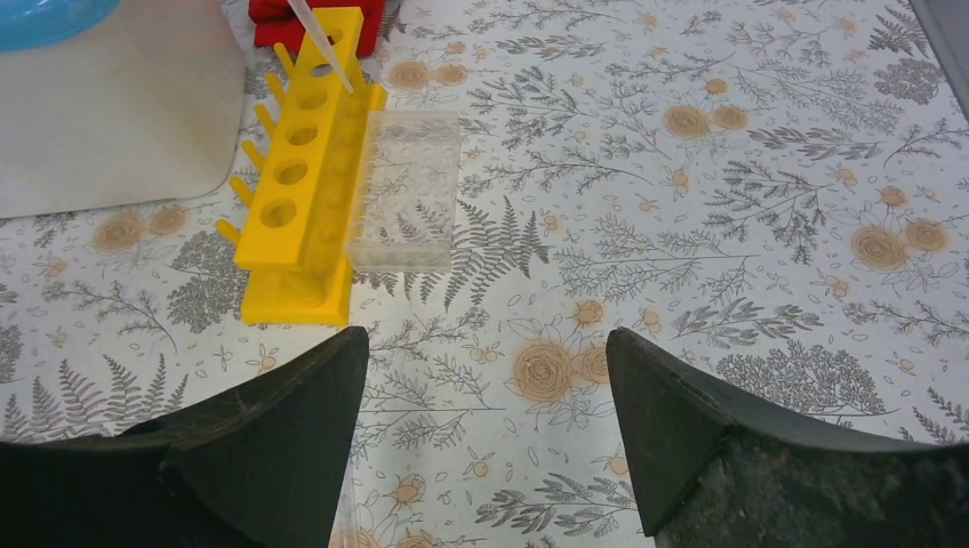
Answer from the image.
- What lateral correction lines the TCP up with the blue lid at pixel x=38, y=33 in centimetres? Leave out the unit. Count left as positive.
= 23.2
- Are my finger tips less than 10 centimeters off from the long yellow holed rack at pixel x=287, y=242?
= no
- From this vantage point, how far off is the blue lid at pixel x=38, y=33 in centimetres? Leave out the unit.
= 25.2
